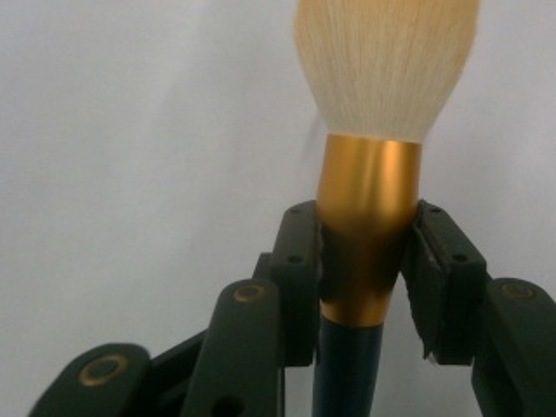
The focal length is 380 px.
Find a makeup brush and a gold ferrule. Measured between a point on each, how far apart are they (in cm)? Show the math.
Makeup brush: at (384, 47), depth ≈ 8.1 cm
Gold ferrule: at (369, 185), depth ≈ 8.3 cm
Gap across the image ≈ 3.0 cm
Depth gap = 8.3 − 8.1 = 0.2 cm
Distance = √(gap across the image² + depth gap²) = √(3.0² + 0.2²) = 3.0 cm
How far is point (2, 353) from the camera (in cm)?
11.8
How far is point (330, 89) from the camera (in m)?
0.09
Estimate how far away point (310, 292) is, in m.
0.07
